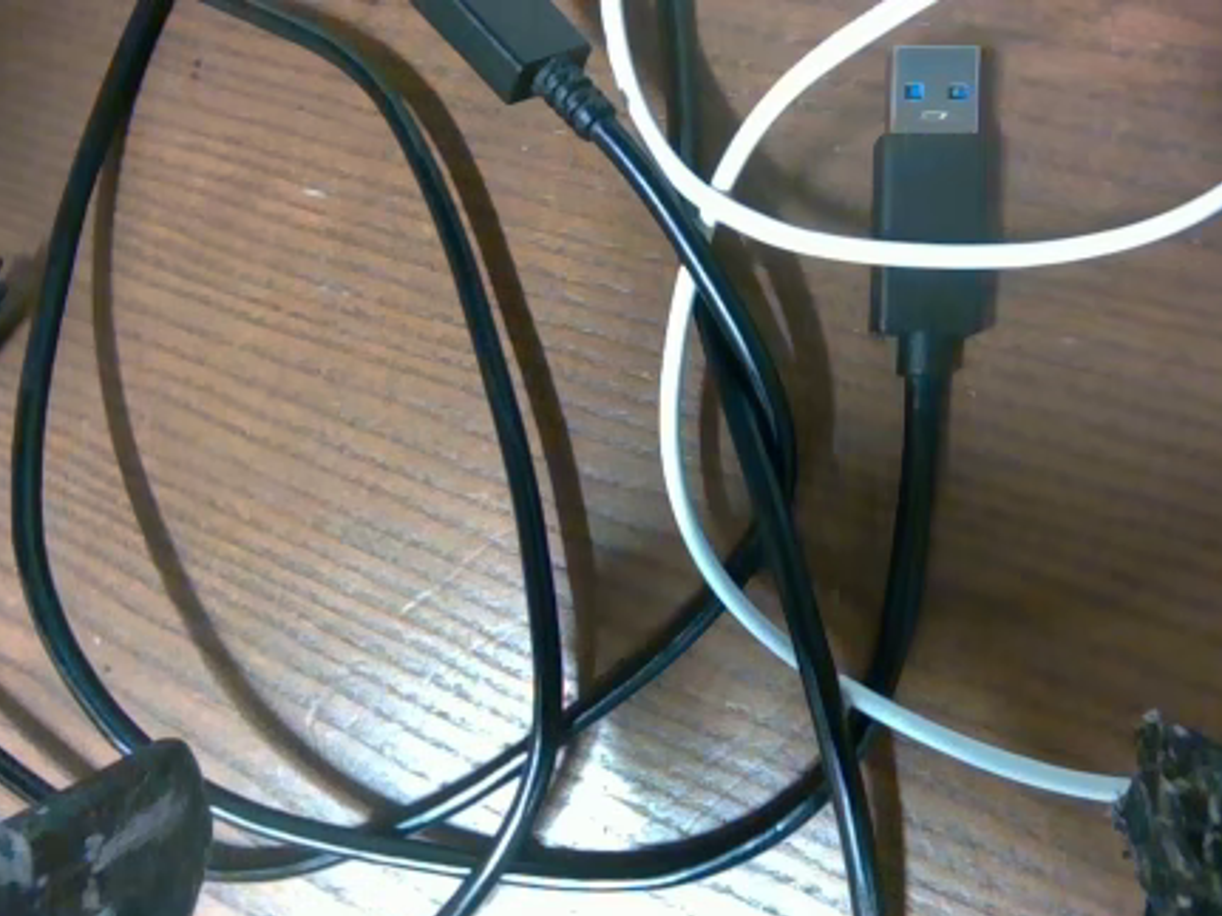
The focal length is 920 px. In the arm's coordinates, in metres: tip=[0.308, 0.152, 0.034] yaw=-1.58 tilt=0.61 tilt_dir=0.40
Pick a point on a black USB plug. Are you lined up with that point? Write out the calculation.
Black USB plug: at (937, 154)
Where the gripper would land if lowered vertically: (728, 778)
Offset right in the picture: about 0.032 m
Offset up in the picture: about 0.087 m
Picture right, in the arm's axes = (cos(yaw), sin(yaw)) = (cos(-1.58), sin(-1.58)) = (-0.009, -1.000)
Picture up, in the arm's axes = (-sin(yaw), cos(yaw)) = (1.000, -0.009)
Move = offset right * picture right + offset up * picture up = 0.032 * (-0.009, -1.000) + 0.087 * (1.000, -0.009) = (0.087, -0.033) m
New position = tip + move = (0.308, 0.152) + (0.087, -0.033) = (0.395, 0.119) m
Distance to move = sqrt(0.087^2 + (-0.033)^2) = 0.093 m
Lined up (within 0.02 m)? 0.093 >= 0.02, so no
